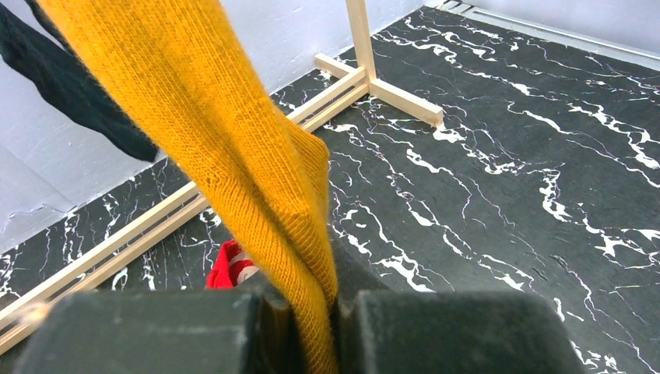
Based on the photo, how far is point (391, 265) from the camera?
0.33 m

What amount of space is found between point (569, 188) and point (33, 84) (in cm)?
63.2

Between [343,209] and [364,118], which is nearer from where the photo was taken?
[343,209]

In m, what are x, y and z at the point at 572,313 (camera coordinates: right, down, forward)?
(0.198, 0.098, 0.265)

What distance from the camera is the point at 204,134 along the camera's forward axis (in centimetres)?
6.7

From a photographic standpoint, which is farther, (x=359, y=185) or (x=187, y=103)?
(x=359, y=185)

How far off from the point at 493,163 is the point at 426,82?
0.593ft

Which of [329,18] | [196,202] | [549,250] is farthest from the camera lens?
[329,18]

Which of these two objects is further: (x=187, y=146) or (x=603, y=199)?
(x=603, y=199)

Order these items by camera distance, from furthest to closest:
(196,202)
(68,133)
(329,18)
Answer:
(329,18), (68,133), (196,202)

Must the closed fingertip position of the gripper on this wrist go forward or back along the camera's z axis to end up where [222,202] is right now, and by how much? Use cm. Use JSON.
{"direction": "back", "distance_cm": 7.7}

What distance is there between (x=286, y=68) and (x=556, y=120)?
40.8cm

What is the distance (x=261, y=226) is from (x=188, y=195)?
37.6cm

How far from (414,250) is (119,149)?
1.483 feet

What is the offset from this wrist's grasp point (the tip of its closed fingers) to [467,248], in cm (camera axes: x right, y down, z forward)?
(14.0, 3.8, 17.3)

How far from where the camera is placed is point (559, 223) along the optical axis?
31.3 cm

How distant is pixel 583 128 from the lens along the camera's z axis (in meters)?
0.37

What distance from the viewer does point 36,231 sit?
0.51 m

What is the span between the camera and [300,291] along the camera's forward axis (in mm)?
73

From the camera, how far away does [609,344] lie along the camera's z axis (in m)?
0.25

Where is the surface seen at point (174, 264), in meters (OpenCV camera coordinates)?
(-0.179, 0.089, 0.402)

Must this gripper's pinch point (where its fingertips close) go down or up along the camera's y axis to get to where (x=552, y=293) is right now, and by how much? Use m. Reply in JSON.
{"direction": "down", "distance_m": 0.068}

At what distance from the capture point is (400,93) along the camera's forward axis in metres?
0.46

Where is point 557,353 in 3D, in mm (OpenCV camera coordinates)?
(21, 15, 30)

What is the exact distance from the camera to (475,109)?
436 mm

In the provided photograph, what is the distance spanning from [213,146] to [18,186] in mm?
575

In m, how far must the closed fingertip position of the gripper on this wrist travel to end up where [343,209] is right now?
0.24
